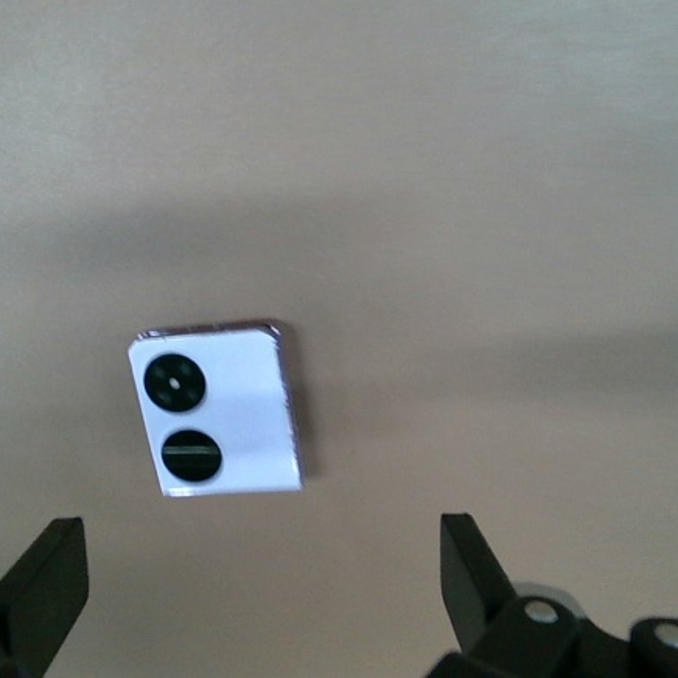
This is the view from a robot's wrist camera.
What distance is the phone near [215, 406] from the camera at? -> 0.287 m.
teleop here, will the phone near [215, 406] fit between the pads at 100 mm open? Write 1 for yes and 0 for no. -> 1
